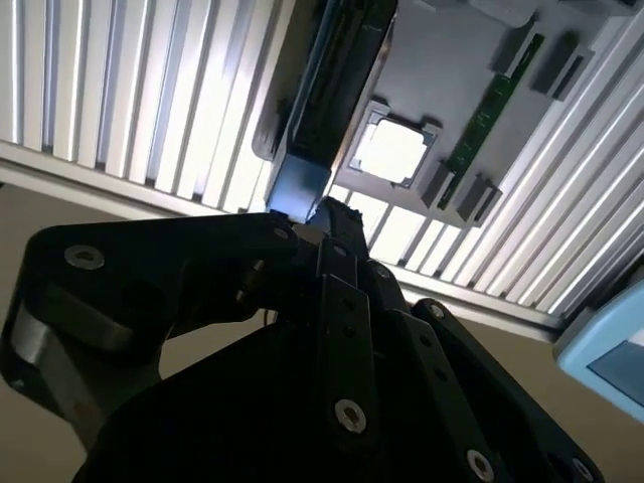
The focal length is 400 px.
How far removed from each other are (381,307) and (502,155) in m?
0.271

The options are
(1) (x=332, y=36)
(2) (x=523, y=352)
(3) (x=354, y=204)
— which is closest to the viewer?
(1) (x=332, y=36)

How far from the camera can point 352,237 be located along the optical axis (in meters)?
0.146

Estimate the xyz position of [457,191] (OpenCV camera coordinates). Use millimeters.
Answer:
(108, -38, 314)

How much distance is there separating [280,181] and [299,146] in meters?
0.018

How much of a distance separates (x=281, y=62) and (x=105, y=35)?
128mm

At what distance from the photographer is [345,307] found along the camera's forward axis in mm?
93

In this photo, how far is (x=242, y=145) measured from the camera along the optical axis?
33.0cm

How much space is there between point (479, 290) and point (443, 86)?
21.8 centimetres

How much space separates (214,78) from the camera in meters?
0.302

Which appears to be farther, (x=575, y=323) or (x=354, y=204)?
(x=575, y=323)

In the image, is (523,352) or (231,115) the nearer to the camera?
(231,115)

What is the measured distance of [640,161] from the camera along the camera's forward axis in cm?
33.9

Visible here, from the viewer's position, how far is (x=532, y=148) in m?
0.331

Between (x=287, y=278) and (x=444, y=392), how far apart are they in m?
0.050

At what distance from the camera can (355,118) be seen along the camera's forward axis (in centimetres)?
16.2

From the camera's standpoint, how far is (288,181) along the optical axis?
0.172 metres

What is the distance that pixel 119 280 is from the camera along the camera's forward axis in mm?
73

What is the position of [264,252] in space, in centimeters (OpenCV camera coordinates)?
(-1.4, 0.3, 10.3)

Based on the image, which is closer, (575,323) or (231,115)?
(231,115)

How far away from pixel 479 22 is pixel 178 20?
21.2 centimetres

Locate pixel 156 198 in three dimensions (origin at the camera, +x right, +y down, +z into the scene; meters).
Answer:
(-0.146, -0.037, 0.354)

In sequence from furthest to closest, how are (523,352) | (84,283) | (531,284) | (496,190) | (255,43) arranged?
(523,352)
(531,284)
(496,190)
(255,43)
(84,283)
